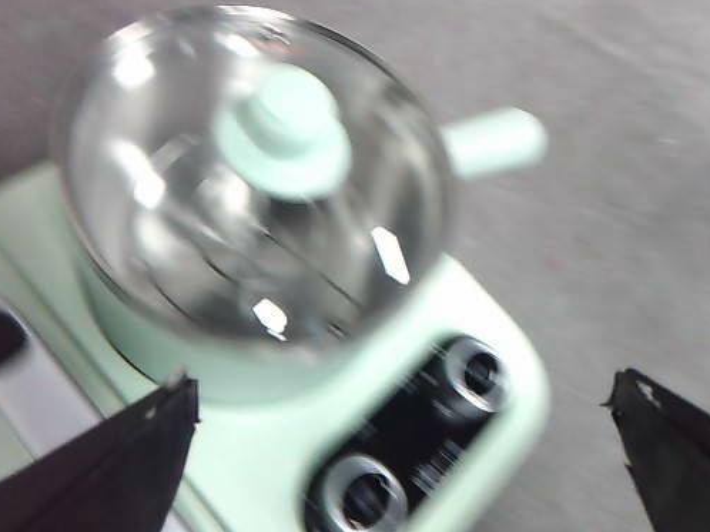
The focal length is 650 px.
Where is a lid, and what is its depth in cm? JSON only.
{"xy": [255, 176], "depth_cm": 23.7}
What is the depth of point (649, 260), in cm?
50.4
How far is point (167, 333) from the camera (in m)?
0.223
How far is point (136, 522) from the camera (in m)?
0.100
